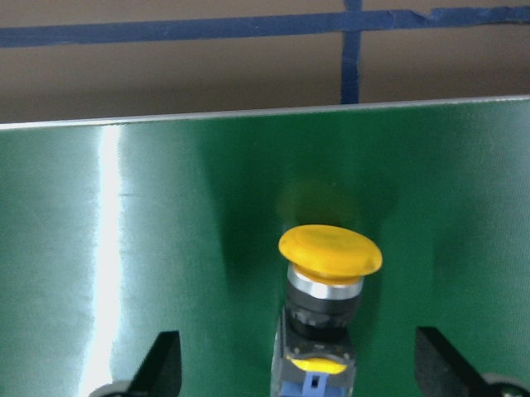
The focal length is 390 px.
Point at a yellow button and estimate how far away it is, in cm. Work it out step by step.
Pixel: (328, 254)
Opposite edges: (281, 252), (381, 256)
Size in pixels = √((381 − 281)² + (256 − 252)²) = 100 px
True size ≈ 3.9 cm
Depth = focal length × true size / size in pixels = 390 × 3.9 / 100 = 15.2 cm
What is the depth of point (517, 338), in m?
0.176
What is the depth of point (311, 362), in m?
0.148
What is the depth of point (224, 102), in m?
0.217
